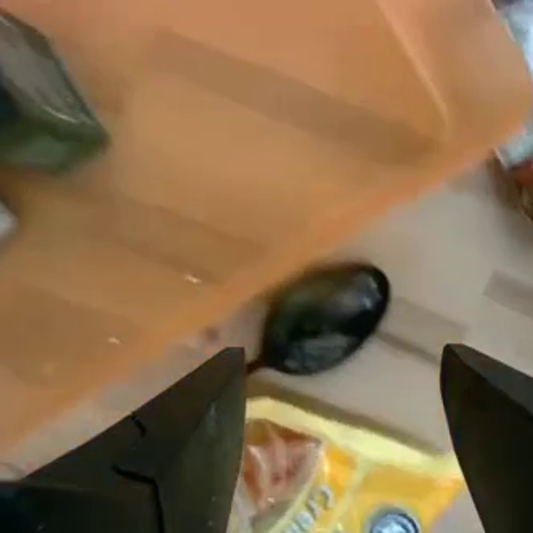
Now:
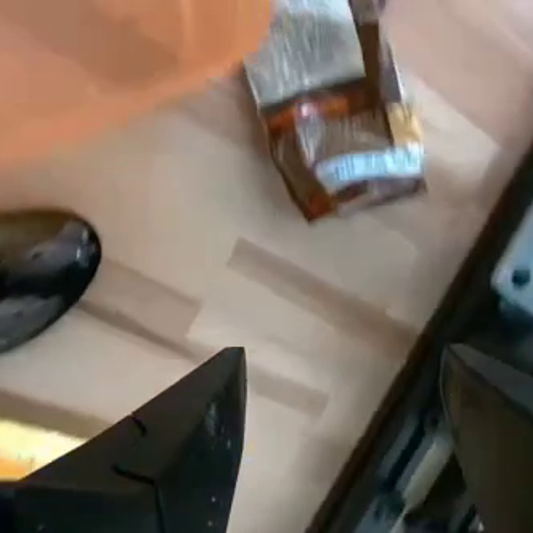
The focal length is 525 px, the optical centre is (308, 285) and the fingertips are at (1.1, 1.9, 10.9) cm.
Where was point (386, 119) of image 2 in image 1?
out of view
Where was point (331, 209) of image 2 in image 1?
out of view
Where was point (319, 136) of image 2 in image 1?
out of view
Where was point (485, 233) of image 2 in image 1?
out of view
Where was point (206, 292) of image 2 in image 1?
[470, 318]
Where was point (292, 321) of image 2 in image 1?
out of view
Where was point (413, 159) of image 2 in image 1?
out of view
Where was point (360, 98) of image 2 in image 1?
out of view
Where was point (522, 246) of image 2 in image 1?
out of view
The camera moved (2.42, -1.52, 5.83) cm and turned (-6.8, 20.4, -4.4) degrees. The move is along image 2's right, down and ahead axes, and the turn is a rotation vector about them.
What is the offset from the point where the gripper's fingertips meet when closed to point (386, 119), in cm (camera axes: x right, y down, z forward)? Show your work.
Match in image 1: out of view, so can't triangulate
Estimated depth ≈ 17.6 cm
Right of the camera = (x - centre x) * depth / focal length = (386 - 308) * 17.6 / 525 = 2.6 cm
Down from the camera = (y - centre y) * depth / focal length = (119 - 285) * 17.6 / 525 = -5.6 cm
Offset = (right, down, depth) - fingertips = (2.6, -5.6, 17.6) - (1.1, 1.9, 10.9) = (1.5, -7.5, 6.7) cm
Between the fingers? no
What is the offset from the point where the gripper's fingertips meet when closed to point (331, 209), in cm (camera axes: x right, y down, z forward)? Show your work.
Match in image 1: out of view, so can't triangulate
Estimated depth ≈ 18.3 cm
Right of the camera = (x - centre x) * depth / focal length = (331 - 308) * 18.3 / 525 = 0.8 cm
Down from the camera = (y - centre y) * depth / focal length = (209 - 285) * 18.3 / 525 = -2.6 cm
Offset = (right, down, depth) - fingertips = (0.8, -2.6, 18.3) - (1.1, 1.9, 10.9) = (-0.3, -4.5, 7.4) cm
Between the fingers? no
